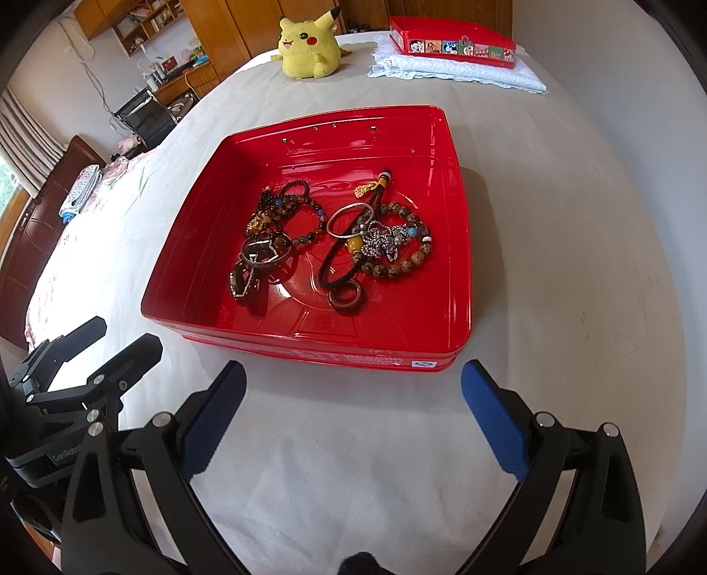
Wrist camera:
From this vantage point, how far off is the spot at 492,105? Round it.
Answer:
about 31 centimetres
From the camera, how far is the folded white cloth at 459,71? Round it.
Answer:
about 35 centimetres
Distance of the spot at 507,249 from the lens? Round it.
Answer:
about 21 centimetres
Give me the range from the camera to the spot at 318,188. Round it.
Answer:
about 28 centimetres
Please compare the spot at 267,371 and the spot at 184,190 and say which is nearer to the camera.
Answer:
the spot at 267,371
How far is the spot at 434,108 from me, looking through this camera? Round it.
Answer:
about 21 centimetres
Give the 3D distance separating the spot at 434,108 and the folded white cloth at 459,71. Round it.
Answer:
about 29 centimetres
